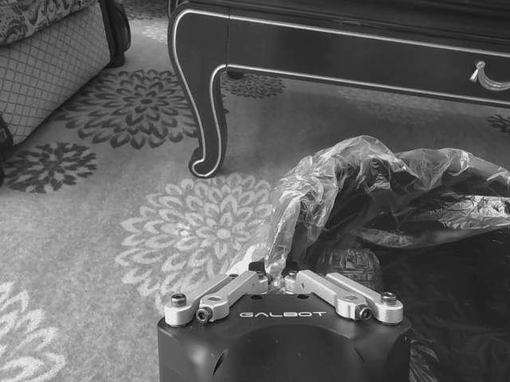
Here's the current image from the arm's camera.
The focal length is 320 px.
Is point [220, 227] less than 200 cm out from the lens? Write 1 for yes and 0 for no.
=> 1
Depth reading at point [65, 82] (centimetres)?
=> 95.6
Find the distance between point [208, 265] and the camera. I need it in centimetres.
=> 64.9
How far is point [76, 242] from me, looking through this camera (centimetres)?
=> 65.4
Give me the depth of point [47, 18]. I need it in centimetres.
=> 76.1
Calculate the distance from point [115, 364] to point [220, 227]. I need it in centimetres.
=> 33.7
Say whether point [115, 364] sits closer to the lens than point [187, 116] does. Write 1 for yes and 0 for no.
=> 1
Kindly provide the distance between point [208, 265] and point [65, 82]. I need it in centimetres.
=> 75.5
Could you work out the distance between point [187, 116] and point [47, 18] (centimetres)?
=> 44.6
